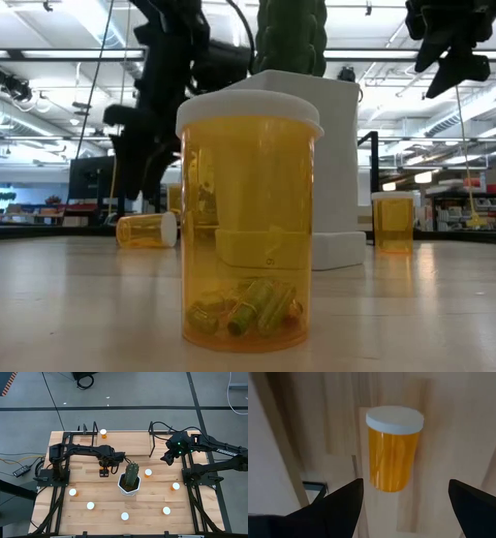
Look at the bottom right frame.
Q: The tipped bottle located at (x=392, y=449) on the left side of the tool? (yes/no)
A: yes
